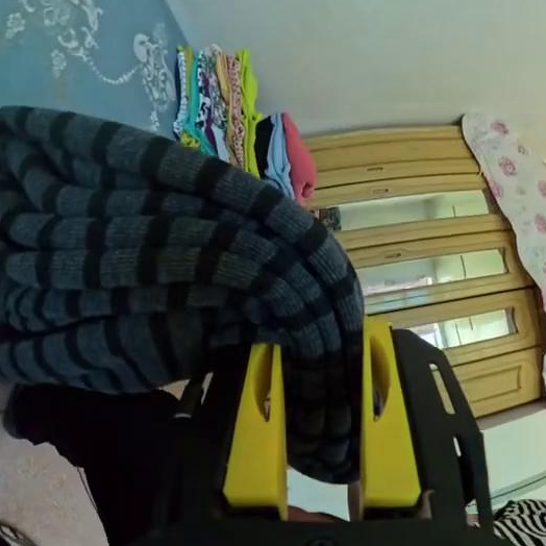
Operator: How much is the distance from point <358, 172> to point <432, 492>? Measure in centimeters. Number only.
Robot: 154.7
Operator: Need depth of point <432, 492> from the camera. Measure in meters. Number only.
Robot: 0.048
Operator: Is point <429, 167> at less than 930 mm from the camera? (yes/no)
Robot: No
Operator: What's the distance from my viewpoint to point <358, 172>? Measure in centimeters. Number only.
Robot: 143.1
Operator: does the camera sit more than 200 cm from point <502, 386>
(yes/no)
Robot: No
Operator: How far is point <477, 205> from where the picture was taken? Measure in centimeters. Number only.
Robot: 129.3
